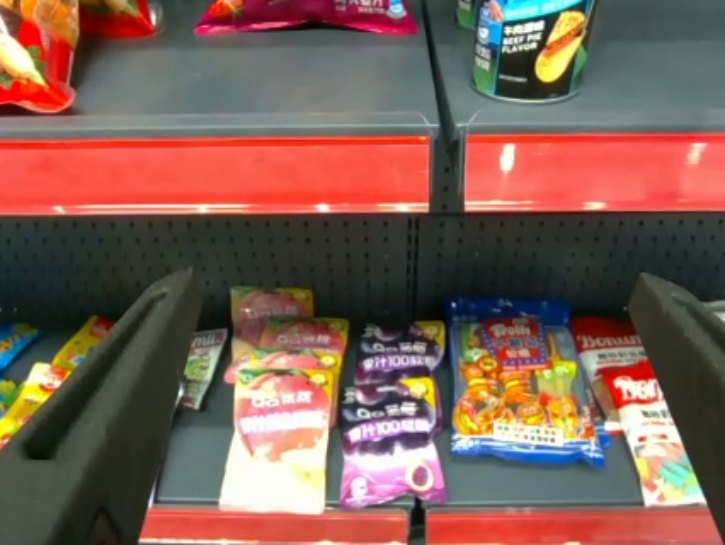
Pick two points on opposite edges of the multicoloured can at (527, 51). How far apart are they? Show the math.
Real size ≈ 6.2 cm
Endpoints: (475, 51), (587, 51)
Size in pixels = 587 - 475 = 112 px
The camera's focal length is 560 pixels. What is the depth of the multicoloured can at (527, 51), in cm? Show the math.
Distance from the camera = focal length * real size / size in pixels = 560 * 6.2 / 112 = 31.0 cm
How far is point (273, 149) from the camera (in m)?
0.290
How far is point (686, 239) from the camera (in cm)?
70.3
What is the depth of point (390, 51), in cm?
38.9
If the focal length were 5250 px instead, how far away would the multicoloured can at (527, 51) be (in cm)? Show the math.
Distance from the camera = focal length * real size / size in pixels = 5250 * 6.2 / 112 = 290.6 cm
